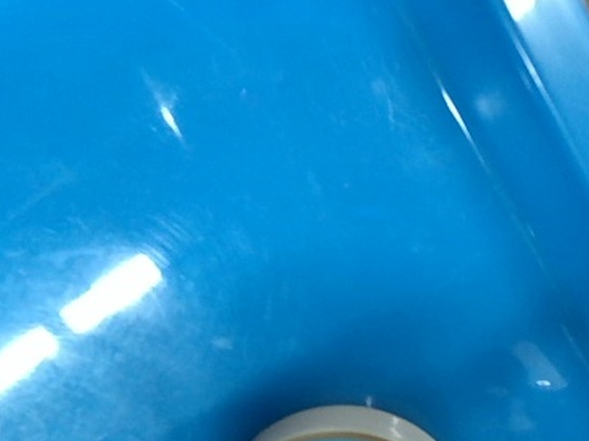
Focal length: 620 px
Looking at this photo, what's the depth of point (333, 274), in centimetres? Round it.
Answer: roughly 14 cm
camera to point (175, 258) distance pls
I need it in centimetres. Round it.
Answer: roughly 15 cm
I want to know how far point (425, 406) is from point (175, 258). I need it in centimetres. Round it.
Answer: roughly 7 cm
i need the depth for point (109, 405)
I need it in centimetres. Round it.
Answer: roughly 15 cm
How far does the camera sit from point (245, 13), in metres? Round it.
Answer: roughly 0.14 m
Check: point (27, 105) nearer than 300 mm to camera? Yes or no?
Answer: yes
